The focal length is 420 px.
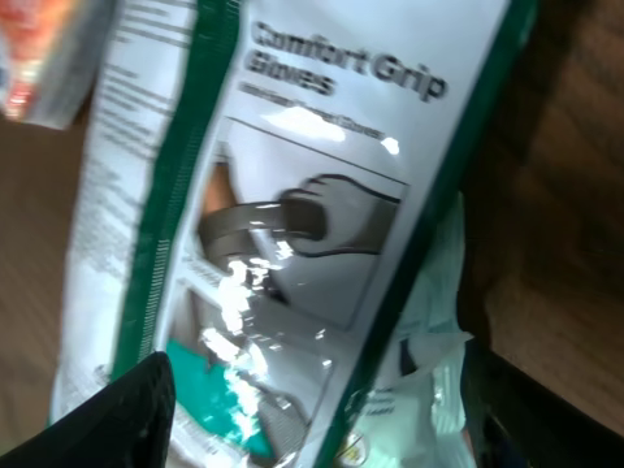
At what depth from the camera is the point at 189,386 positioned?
0.120 m

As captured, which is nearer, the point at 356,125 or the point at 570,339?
the point at 356,125

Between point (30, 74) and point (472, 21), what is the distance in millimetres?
152

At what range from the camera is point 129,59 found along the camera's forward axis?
0.135m

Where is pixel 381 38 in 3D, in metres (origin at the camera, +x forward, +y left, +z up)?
(0.091, -0.015, 0.043)

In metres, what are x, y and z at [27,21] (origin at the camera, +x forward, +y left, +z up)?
(0.149, 0.102, 0.076)

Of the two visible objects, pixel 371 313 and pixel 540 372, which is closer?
pixel 371 313

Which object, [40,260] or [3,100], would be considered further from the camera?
[40,260]

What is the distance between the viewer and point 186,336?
0.391 feet

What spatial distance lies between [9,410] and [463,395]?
0.811 feet

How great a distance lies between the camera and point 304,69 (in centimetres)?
9.9

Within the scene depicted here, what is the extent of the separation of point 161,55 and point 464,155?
0.092m

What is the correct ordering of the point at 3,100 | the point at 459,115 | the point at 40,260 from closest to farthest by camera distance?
the point at 459,115 → the point at 3,100 → the point at 40,260

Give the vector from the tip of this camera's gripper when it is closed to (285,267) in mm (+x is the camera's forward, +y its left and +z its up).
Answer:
(9, 6, 26)

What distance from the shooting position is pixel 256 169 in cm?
10.5

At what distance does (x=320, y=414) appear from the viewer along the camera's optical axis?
106mm

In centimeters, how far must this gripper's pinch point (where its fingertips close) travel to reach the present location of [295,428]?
2.0

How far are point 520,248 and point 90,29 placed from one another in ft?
0.531

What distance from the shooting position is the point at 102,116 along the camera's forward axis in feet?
0.479

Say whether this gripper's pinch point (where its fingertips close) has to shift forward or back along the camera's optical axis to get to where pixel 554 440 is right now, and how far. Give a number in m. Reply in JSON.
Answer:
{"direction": "back", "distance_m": 0.035}

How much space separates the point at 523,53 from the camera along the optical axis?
113 millimetres

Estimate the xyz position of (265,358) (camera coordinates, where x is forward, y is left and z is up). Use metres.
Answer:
(0.108, 0.012, -0.032)

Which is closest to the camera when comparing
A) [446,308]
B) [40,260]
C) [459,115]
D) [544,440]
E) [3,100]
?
[544,440]

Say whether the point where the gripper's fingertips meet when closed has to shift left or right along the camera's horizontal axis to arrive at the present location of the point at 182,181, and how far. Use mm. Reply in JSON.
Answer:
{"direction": "left", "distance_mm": 36}

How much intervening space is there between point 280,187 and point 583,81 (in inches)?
3.27

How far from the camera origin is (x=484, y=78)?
0.085 meters

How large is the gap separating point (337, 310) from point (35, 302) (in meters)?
0.182
